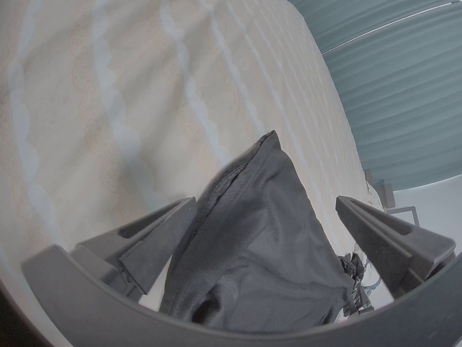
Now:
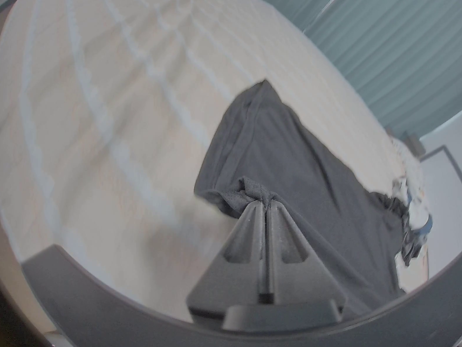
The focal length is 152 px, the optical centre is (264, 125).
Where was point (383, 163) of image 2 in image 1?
hidden
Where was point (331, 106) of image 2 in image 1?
[330, 161]
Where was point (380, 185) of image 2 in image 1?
[346, 245]
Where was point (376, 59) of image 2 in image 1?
[381, 106]
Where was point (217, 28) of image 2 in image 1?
[241, 41]
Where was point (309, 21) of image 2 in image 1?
[332, 45]
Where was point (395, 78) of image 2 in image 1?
[392, 130]
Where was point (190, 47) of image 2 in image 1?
[195, 75]
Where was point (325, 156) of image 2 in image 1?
[312, 241]
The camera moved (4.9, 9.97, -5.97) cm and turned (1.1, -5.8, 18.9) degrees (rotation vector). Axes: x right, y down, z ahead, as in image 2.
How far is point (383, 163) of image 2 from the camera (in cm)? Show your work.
Same point in image 1: hidden, so can't triangulate
Estimated depth ~ 56.6 cm
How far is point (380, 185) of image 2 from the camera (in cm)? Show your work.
Same point in image 1: (346, 245)
Lens distortion: too large to triangulate
Estimated depth ~ 41.4 cm
